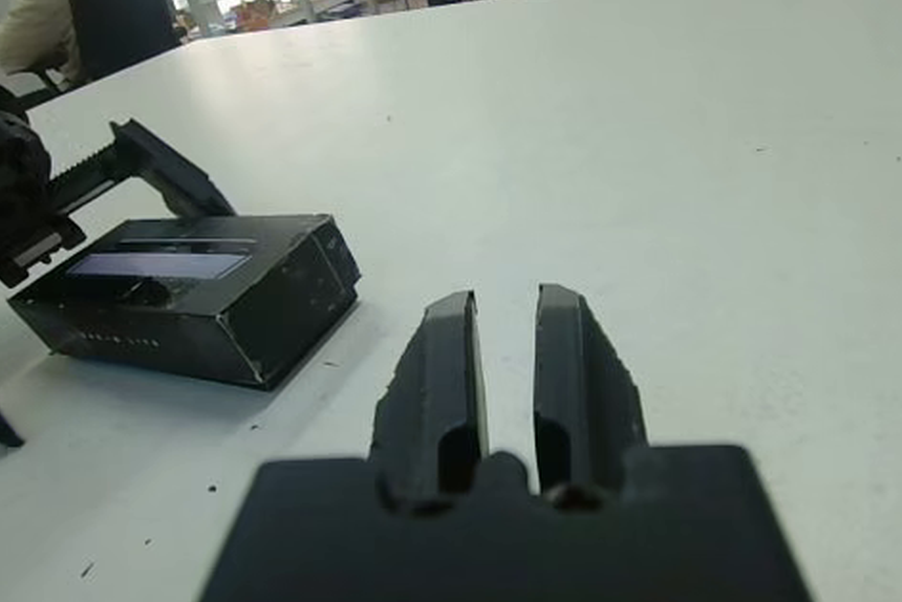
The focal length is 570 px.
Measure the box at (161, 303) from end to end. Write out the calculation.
Actual span ≈ 12.7 cm
Opposite edges: (12, 307), (354, 300)
Apparent span = √((354 - 12)² + (307 - 300)²) = 342 px
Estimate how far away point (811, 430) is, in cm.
12.5
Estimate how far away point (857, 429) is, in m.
0.123
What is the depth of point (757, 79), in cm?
30.1
